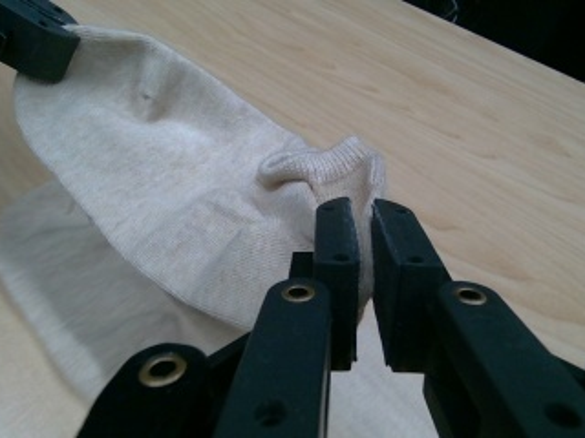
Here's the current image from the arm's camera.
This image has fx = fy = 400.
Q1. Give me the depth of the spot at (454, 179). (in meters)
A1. 0.272 meters

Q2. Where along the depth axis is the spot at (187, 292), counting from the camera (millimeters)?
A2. 110 millimeters

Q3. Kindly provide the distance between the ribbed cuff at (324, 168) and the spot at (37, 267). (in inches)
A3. 6.1 inches

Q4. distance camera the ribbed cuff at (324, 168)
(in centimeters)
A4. 11.4 centimeters

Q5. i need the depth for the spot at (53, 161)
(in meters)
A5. 0.144 meters

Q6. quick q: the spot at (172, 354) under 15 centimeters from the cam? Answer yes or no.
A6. Yes

